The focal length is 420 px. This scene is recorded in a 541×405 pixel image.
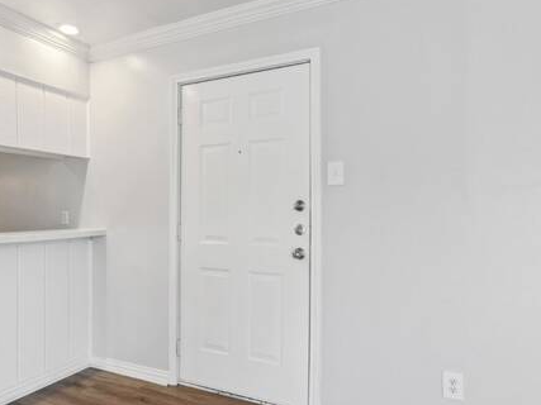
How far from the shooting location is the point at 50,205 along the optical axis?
3.25 m

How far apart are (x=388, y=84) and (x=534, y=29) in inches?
25.3

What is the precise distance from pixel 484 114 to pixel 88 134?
2.64 m

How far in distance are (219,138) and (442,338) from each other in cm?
172

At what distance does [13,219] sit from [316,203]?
2.66 m

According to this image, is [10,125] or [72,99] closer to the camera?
[10,125]

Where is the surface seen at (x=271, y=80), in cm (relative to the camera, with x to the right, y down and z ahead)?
(0, -74, 261)

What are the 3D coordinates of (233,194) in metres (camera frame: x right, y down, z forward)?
(-0.24, -0.05, 2.70)

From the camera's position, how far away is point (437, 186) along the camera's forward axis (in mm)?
2218

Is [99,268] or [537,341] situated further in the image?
[99,268]

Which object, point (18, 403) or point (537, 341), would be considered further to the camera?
point (18, 403)

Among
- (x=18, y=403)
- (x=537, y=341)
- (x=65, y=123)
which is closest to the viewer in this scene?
(x=537, y=341)

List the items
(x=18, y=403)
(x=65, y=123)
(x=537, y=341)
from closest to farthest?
1. (x=537, y=341)
2. (x=18, y=403)
3. (x=65, y=123)

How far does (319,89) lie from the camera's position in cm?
247

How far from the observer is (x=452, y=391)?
2.13 metres

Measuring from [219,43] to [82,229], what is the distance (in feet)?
5.41

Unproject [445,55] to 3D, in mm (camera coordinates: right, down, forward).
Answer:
(856, -727, 2238)

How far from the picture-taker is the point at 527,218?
2.07 meters

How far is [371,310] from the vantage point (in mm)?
2309

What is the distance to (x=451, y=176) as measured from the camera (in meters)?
2.20

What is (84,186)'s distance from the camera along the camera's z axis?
10.4 ft

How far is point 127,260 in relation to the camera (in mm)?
2981

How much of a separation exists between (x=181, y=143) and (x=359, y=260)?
141 cm
